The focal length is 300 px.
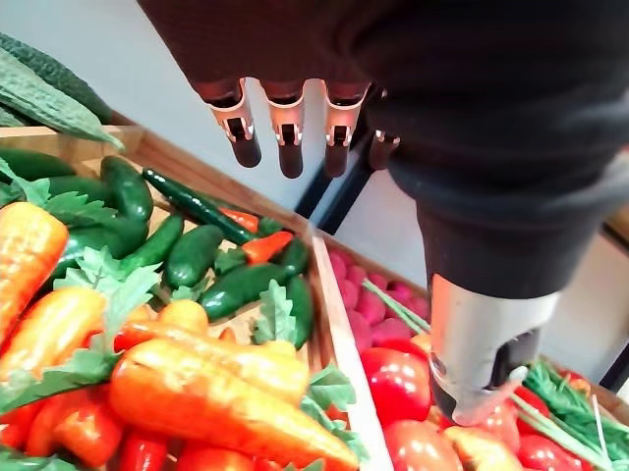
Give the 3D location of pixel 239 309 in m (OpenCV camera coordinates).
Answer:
(-0.077, 0.060, 0.277)

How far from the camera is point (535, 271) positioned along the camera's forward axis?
6.7 cm

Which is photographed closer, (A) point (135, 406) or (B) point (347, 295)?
(A) point (135, 406)

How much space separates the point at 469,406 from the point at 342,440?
87mm

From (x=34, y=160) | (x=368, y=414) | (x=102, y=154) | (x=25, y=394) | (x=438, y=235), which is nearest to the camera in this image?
(x=438, y=235)

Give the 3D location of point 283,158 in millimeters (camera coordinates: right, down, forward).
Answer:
(-24, -53, 182)

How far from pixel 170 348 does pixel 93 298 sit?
0.240 ft

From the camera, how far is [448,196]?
0.206 feet

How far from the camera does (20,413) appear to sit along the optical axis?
126 millimetres

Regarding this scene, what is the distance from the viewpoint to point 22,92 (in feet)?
1.08

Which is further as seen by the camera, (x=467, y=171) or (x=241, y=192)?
(x=241, y=192)

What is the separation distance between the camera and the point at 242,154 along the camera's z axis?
6.51 inches

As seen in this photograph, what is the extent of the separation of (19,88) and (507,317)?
19.84 inches

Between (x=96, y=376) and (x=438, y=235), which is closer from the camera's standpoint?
(x=438, y=235)

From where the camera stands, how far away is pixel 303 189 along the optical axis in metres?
0.65

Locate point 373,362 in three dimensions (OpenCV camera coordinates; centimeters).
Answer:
(4.2, 9.6, 24.3)

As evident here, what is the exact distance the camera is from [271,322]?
0.25 m

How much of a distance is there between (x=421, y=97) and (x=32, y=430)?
0.19 metres

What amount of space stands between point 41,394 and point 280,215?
1.661 feet

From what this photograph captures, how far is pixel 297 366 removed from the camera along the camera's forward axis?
0.17m

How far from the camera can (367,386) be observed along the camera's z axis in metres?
0.21

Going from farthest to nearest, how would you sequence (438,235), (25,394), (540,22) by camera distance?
(25,394) > (438,235) > (540,22)

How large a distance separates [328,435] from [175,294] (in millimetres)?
160
